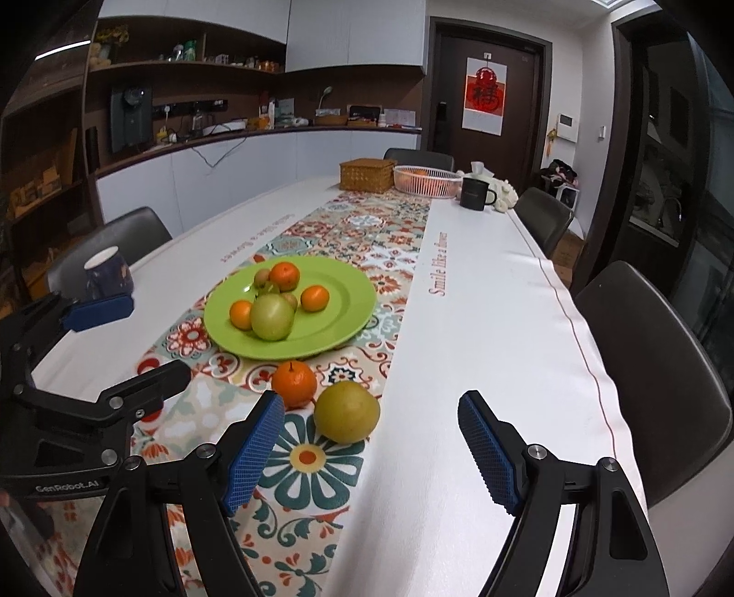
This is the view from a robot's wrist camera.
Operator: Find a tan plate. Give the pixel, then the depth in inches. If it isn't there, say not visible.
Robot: not visible
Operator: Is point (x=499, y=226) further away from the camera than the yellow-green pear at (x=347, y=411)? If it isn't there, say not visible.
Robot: yes
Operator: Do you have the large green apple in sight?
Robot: yes
